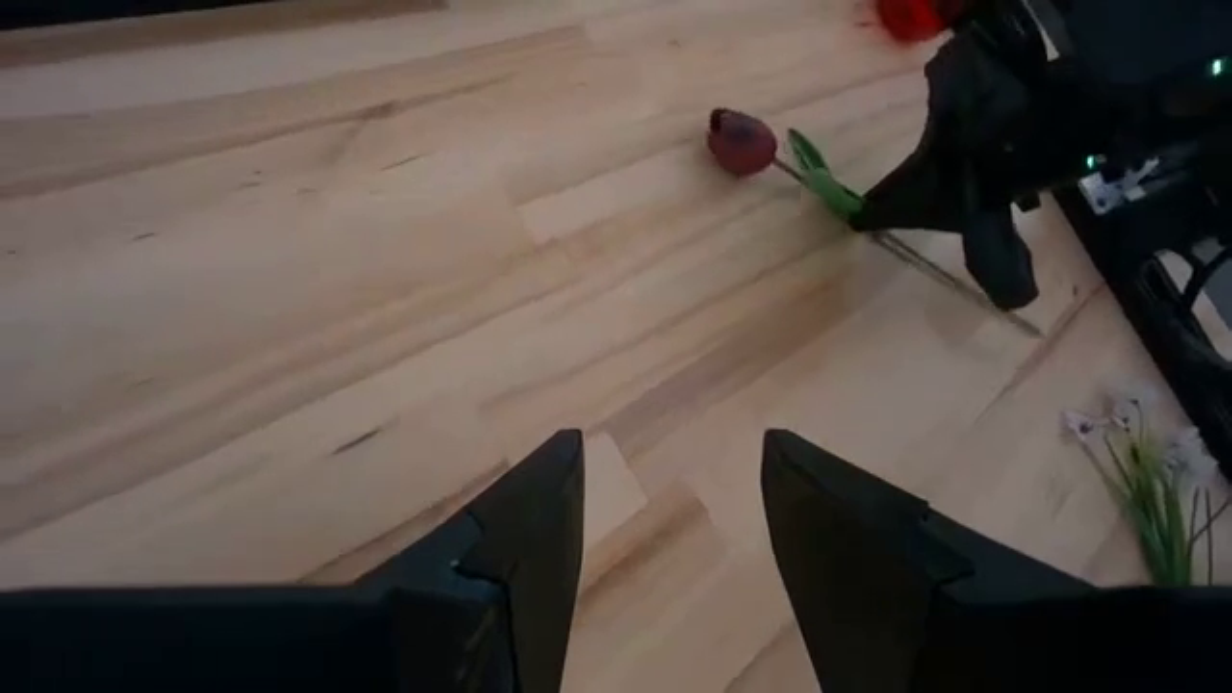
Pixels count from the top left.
The span of the maroon tulip from edge to edge is 43 millimetres.
